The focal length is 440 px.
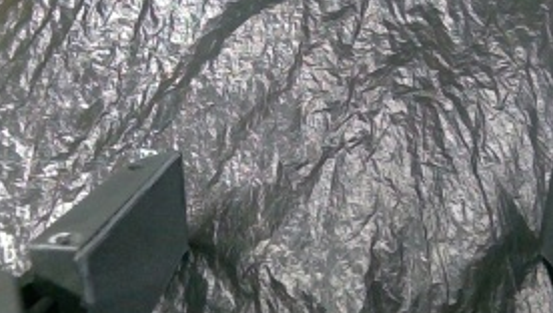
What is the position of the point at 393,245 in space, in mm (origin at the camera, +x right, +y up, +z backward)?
(29, -22, -107)

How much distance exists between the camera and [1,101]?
0.133 metres

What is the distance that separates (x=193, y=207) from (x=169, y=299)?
24mm

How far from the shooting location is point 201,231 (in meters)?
0.111

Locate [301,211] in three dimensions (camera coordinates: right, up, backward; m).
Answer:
(0.007, -0.014, -0.113)

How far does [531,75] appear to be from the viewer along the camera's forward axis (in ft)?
0.403

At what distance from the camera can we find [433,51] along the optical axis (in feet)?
0.430

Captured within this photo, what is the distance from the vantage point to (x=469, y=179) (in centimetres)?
11.1

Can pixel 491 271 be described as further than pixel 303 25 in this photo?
No

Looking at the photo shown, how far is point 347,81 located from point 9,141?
0.096 m

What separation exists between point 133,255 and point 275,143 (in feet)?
0.199

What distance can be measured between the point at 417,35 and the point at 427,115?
31 millimetres

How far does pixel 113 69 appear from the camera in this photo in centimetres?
13.5

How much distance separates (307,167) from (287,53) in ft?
0.127

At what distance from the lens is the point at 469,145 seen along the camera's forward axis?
0.115 m

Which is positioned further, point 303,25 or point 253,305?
point 303,25

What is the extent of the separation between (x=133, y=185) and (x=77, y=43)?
8.8 cm

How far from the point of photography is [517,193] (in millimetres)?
107

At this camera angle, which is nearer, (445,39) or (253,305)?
(253,305)

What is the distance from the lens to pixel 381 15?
13.9 cm

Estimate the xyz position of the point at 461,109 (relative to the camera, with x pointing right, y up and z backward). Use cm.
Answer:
(5.3, 1.4, -12.0)
